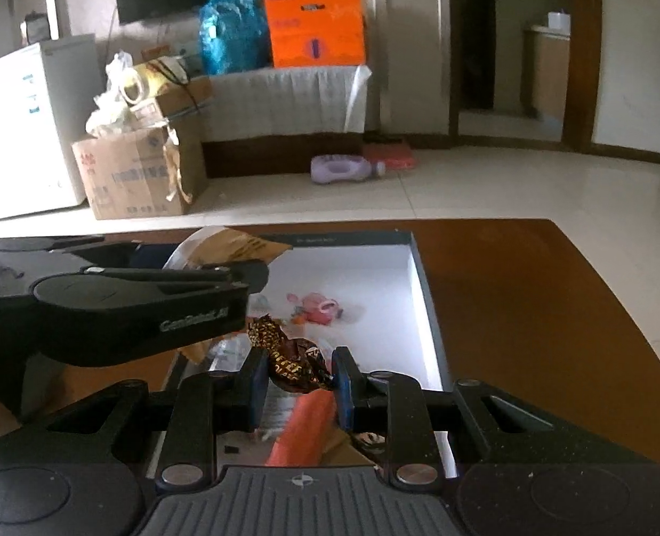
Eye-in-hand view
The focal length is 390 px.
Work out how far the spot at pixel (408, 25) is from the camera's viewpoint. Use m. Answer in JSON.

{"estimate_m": 1.74}

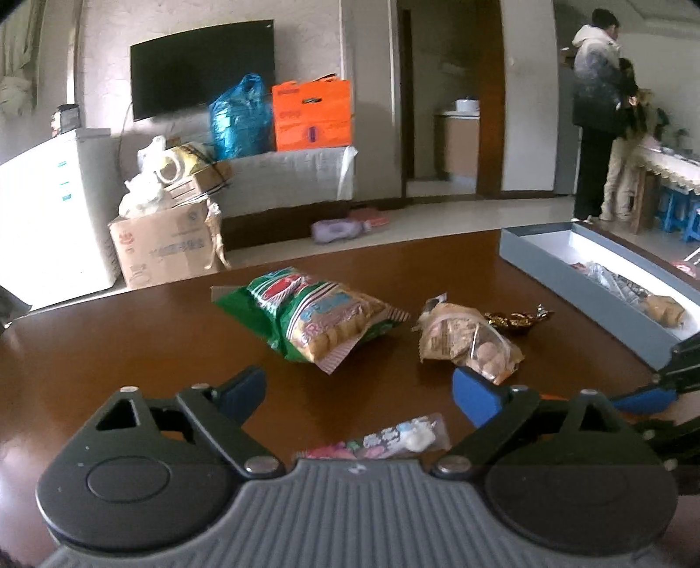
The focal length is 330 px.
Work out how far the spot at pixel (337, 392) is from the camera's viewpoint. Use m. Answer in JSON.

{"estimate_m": 0.23}

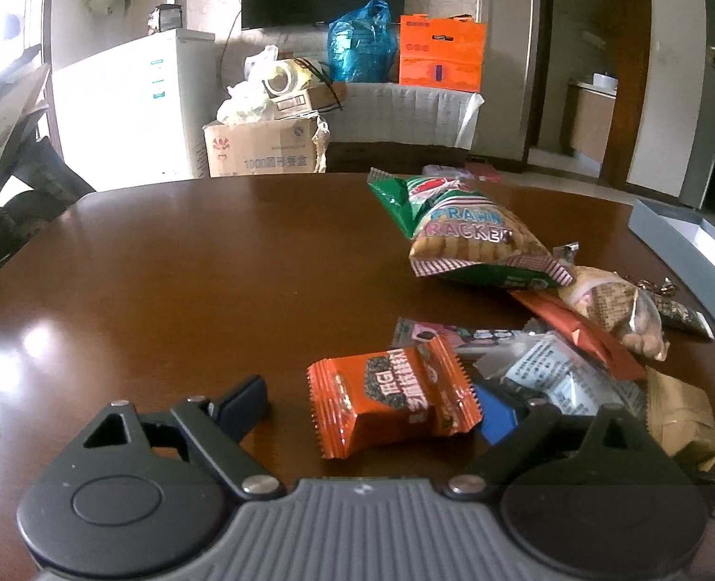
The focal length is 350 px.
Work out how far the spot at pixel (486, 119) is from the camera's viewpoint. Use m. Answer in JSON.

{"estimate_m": 1.87}

